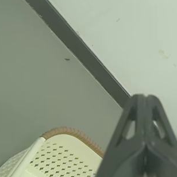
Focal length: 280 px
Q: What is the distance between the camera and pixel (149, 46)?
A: Estimated at 64.5 cm.
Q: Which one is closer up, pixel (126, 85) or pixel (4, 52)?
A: The closer one is pixel (4, 52).
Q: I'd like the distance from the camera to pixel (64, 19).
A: Pixel (64, 19) sits about 69.7 cm away.
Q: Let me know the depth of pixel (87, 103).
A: Pixel (87, 103) sits about 71.7 cm away.
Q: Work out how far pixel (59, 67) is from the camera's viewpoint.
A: 69.7 cm.
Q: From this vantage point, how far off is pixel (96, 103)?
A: The depth is 74.0 cm.
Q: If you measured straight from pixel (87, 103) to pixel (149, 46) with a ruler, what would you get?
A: About 21.1 cm, straight-line.
